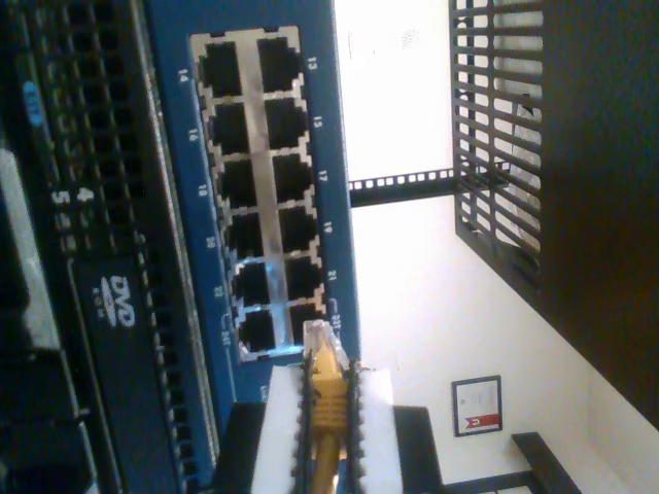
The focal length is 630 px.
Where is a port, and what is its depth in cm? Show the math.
Location: (293, 179)
Endpoints: (290, 154), (296, 199)
Size in the image = √((296 − 290)² + (199 − 154)²) = 45 px
Real size ≈ 1.2 cm
Depth = focal length × real size ÷ size in the image = 630 × 1.2 ÷ 45 = 16.8 cm
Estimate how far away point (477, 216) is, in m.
0.55
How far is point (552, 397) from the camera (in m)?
2.92
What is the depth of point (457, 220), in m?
0.60
